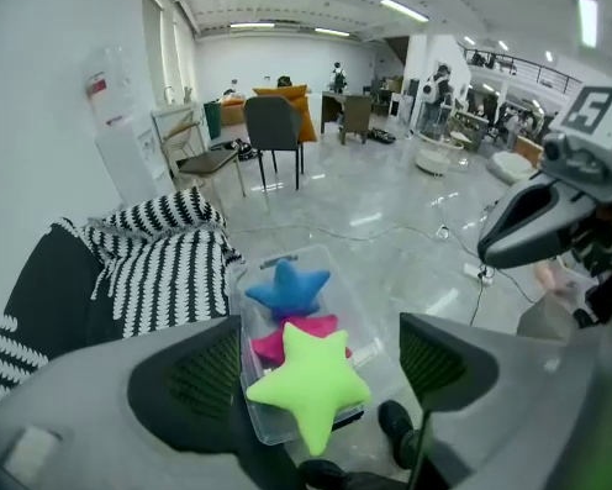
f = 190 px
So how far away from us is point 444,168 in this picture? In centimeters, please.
Around 184.1 cm.
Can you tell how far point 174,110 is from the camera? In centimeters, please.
Around 140.7 cm.
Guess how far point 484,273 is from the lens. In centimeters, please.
Around 95.9 cm.
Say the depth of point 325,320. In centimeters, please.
Around 75.2 cm.
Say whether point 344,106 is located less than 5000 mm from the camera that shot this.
Yes.
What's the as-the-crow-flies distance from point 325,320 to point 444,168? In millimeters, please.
Around 2360 mm.
